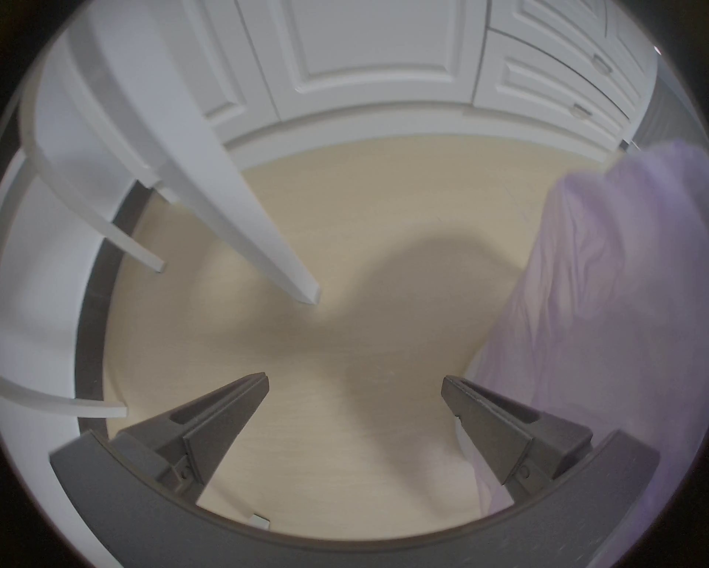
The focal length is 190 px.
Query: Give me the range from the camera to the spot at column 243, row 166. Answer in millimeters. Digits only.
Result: 369
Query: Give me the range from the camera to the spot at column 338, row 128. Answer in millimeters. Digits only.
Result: 333
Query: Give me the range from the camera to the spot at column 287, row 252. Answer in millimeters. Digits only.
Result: 154
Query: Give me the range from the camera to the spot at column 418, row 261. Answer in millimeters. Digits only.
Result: 245
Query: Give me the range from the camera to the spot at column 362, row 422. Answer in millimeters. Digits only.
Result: 179
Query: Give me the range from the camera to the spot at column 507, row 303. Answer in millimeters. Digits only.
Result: 213
